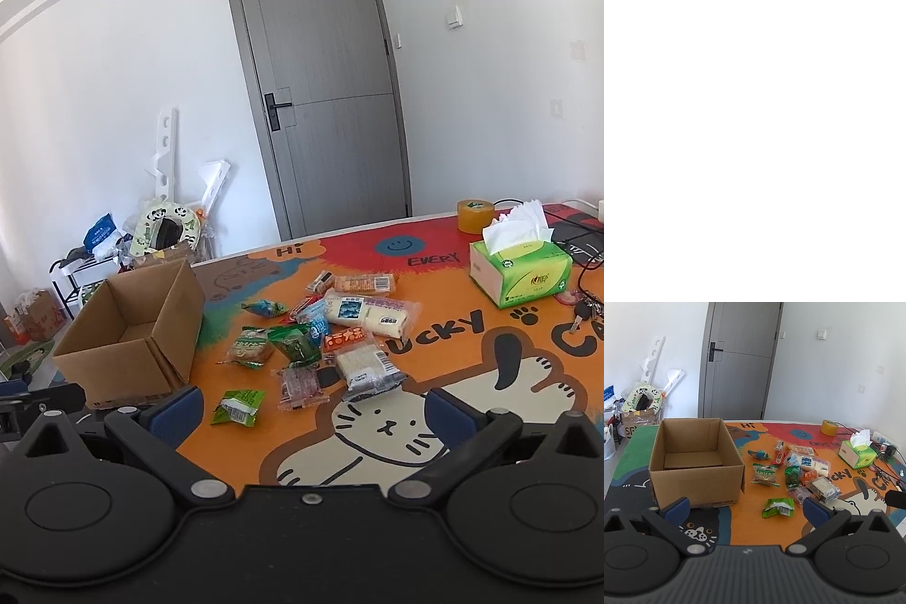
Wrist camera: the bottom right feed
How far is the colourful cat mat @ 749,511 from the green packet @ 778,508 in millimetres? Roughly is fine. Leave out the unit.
56
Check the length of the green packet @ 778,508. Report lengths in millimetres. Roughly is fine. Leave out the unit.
57
